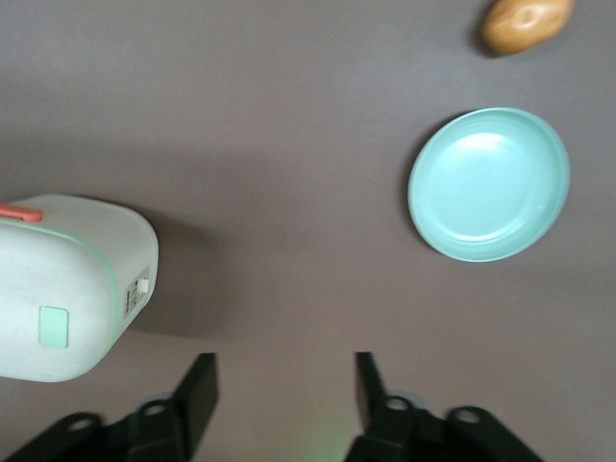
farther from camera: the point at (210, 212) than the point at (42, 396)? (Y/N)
N
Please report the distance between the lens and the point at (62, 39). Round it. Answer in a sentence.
The point at (62, 39) sits about 44 centimeters away.
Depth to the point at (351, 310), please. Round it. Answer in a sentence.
The point at (351, 310) sits about 54 centimeters away.
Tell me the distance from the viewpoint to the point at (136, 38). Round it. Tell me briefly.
44 centimeters from the camera.
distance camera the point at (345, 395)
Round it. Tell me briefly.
Close to 58 centimeters.
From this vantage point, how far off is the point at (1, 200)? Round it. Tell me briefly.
50 centimeters from the camera.
